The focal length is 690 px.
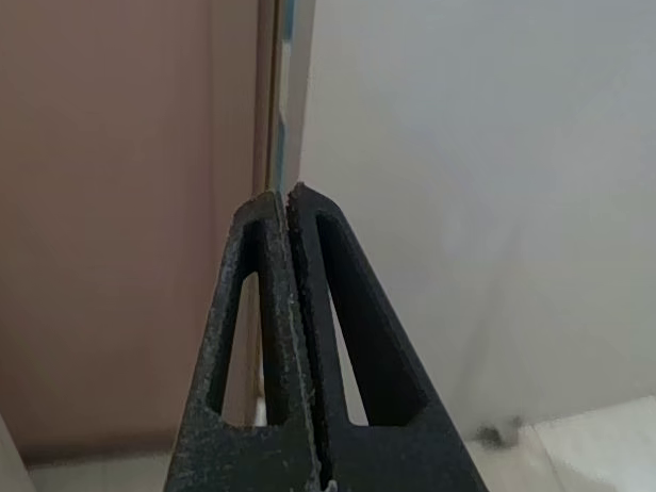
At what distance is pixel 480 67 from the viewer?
52.2 cm

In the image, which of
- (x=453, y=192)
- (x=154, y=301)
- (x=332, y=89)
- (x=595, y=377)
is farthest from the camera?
(x=595, y=377)

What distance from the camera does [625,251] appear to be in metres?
0.74

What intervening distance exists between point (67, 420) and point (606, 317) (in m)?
0.67

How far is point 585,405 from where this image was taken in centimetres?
97.1

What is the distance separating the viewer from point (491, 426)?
0.94 m

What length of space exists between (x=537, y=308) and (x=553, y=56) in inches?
12.58

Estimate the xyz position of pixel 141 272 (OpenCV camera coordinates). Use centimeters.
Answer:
(-19.8, 2.7, 71.0)

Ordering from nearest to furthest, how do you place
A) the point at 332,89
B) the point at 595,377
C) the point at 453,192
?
the point at 332,89
the point at 453,192
the point at 595,377

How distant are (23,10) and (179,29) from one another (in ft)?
0.39

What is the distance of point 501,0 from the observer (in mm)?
487

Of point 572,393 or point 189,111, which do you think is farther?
point 572,393

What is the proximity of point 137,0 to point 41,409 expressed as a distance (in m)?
0.56

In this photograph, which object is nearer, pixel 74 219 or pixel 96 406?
pixel 74 219

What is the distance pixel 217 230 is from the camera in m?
0.70

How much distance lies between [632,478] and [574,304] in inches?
11.58

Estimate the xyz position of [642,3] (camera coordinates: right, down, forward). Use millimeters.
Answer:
(219, -172, 523)

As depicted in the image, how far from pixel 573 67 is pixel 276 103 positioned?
0.741 feet

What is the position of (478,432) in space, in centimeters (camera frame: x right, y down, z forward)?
(19.3, 24.5, 94.1)

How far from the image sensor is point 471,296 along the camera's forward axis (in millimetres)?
724

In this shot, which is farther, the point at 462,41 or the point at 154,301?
the point at 154,301

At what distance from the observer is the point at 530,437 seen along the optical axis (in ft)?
3.08

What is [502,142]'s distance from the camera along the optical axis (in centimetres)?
58.1
